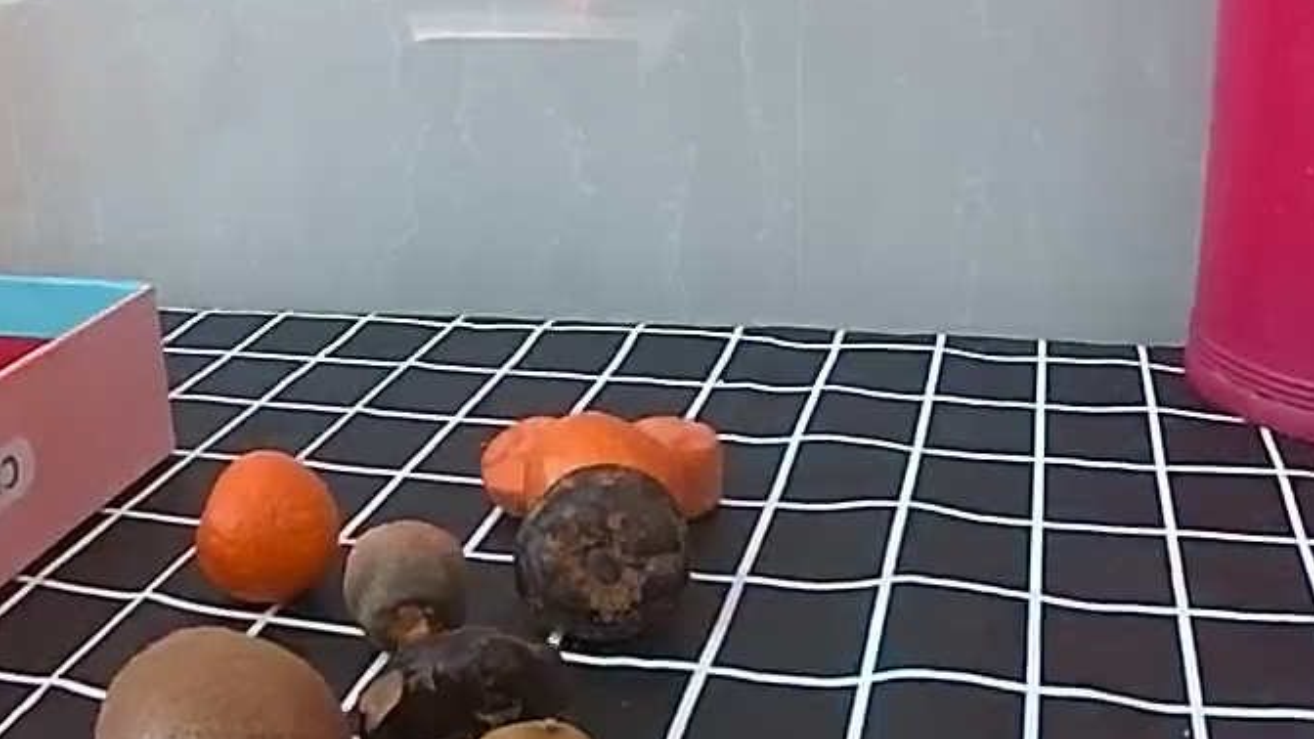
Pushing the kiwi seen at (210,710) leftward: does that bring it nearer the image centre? no
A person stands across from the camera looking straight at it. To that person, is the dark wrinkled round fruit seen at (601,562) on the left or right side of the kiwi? left
